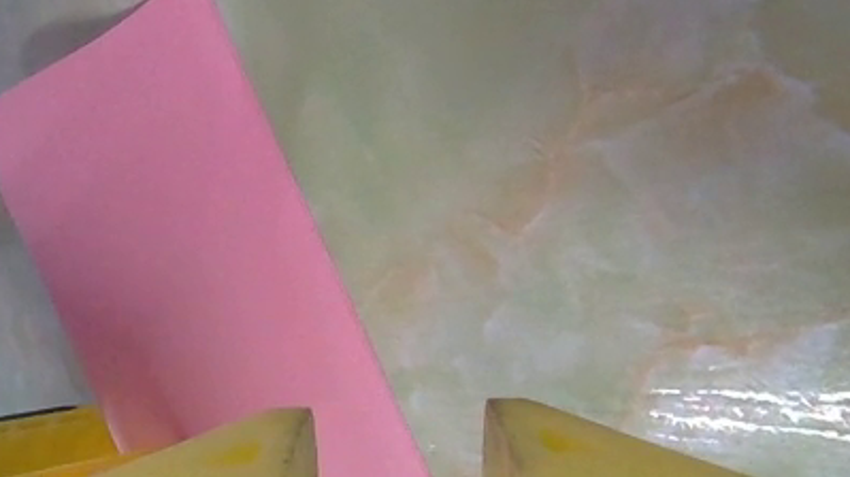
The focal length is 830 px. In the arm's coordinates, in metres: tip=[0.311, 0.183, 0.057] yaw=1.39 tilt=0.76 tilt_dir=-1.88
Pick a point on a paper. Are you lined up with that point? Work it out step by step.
Paper: pixel (148, 184)
Spot straight below the gripper: (600, 283)
Offset right in the image ≈ -0.110 m
Offset up in the image ≈ -0.013 m, after correcting for the viewing angle (in raw pixels, the point is above the landing spot)
Image right, in the arm's axes = (cos(yaw), sin(yaw)) = (cos(1.39), sin(1.39)) = (0.180, 0.984)
Image up, in the arm's axes = (-sin(yaw), cos(yaw)) = (-0.984, 0.180)
Move = offset right * image right + offset up * image up = -0.110 * (0.180, 0.984) + (-0.013) * (-0.984, 0.180) = (-0.007, -0.111) m
Goal = tip + move = (0.311, 0.183) + (-0.007, -0.111) = (0.304, 0.072) m
Distance to move = sqrt((-0.007)^2 + (-0.111)^2) = 0.111 m
Lined up (within 0.02 m)? 0.111 >= 0.02, so no
